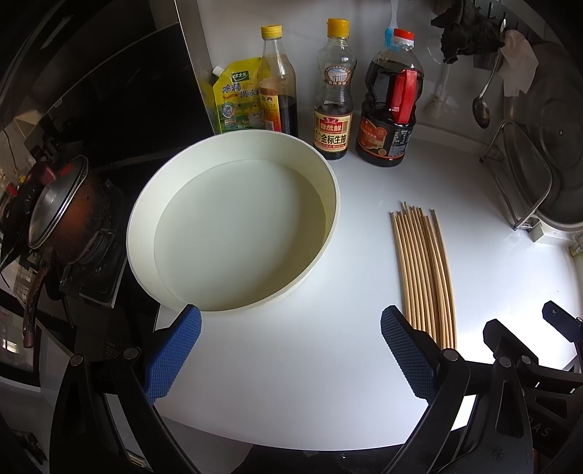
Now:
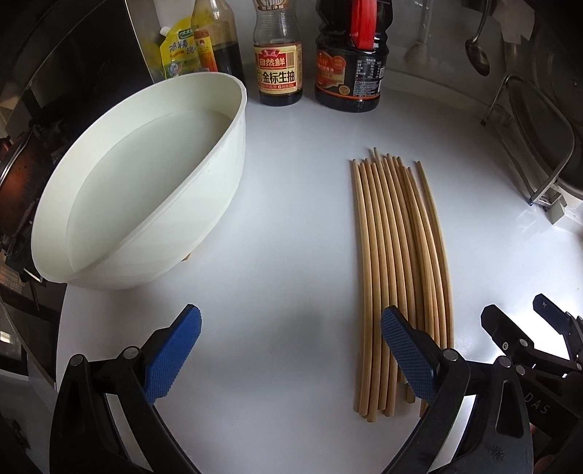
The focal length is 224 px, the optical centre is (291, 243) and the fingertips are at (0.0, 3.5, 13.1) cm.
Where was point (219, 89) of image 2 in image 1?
[292, 150]
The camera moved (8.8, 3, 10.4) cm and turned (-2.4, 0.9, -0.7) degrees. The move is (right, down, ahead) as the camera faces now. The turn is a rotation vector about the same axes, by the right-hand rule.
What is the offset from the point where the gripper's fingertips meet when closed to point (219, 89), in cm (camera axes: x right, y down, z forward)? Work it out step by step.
In image 1: (292, 150)
Lens distortion: too large to triangulate
Depth by eye ≈ 21.0 cm
Right of the camera ≈ -8.6 cm
Down from the camera ≈ -18.4 cm
Offset = (right, down, depth) - fingertips = (-8.6, -18.4, 21.0) - (0.0, 3.5, 13.1) = (-8.6, -21.9, 7.9) cm
Between the fingers? no
